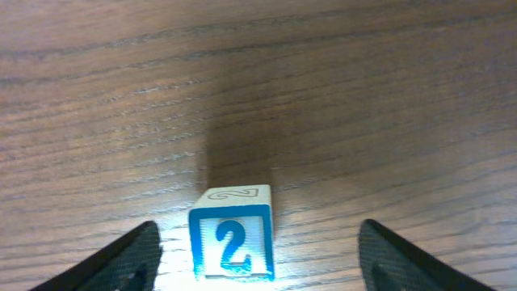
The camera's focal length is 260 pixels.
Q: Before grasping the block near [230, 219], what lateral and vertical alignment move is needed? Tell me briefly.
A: Move 0.9 cm left and 0.9 cm up.
